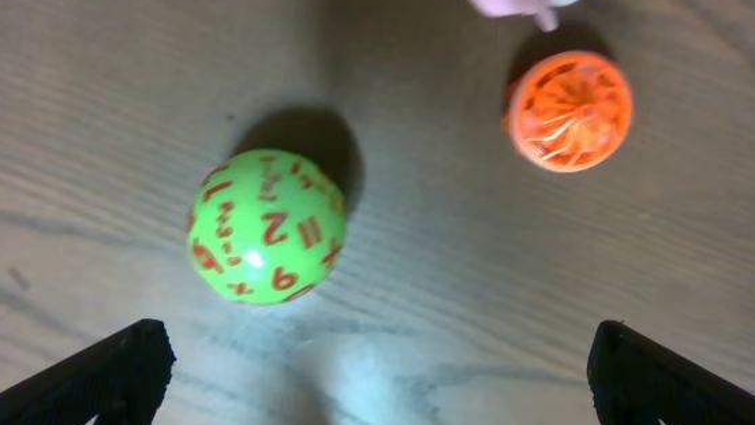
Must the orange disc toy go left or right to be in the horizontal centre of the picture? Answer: left
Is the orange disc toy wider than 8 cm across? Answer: no
